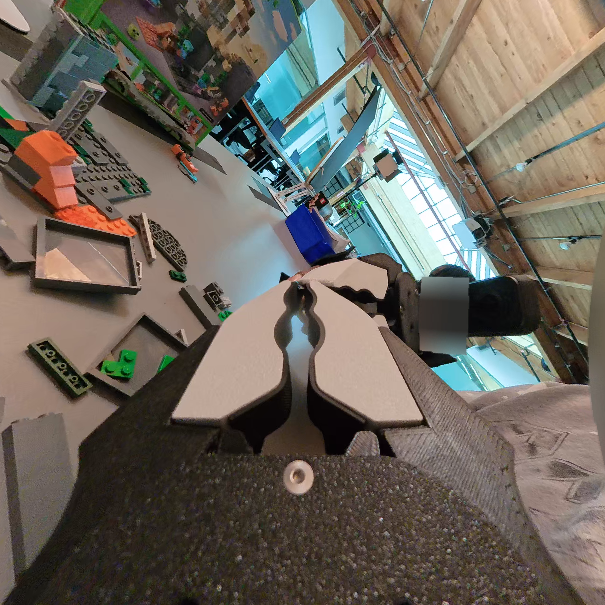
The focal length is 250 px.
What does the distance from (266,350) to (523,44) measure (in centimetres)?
435.4

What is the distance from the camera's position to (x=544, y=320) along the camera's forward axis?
4458 mm

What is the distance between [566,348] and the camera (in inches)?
174.03

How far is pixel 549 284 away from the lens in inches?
168.22

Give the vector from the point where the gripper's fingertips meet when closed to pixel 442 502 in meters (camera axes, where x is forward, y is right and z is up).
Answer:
(-0.097, 0.027, -0.046)

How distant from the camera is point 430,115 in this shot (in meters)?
4.420

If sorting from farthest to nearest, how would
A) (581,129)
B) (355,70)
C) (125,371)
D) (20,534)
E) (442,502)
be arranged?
(355,70)
(581,129)
(125,371)
(20,534)
(442,502)

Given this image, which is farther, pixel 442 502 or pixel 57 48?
pixel 57 48

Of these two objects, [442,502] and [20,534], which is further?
[20,534]

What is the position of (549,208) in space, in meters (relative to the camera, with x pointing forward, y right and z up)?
(3.233, 3.144, 1.198)

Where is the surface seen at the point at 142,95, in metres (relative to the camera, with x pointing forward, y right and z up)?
(0.362, -0.227, 0.294)

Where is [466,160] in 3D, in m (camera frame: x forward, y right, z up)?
(4.372, 2.825, 2.445)

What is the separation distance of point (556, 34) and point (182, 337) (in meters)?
4.067

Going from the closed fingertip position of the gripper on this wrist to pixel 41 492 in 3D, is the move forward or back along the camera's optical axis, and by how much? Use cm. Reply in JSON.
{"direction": "back", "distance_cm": 4.9}

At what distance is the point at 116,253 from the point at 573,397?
48.5 cm

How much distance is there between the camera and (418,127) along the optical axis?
4435 mm

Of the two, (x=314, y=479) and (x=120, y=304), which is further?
(x=120, y=304)

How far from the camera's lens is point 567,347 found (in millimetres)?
4412

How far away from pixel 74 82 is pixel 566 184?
4.692 metres

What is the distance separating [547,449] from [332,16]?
22.427 feet

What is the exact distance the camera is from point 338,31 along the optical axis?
482.1cm

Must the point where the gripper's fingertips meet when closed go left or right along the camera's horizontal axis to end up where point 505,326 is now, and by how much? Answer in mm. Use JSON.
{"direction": "right", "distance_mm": 146}

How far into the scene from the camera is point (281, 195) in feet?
3.843

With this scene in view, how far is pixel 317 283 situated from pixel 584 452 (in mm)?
325

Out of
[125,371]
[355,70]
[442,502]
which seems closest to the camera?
[442,502]

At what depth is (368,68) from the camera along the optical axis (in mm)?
4806

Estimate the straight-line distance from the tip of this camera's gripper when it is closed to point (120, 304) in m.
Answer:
0.129
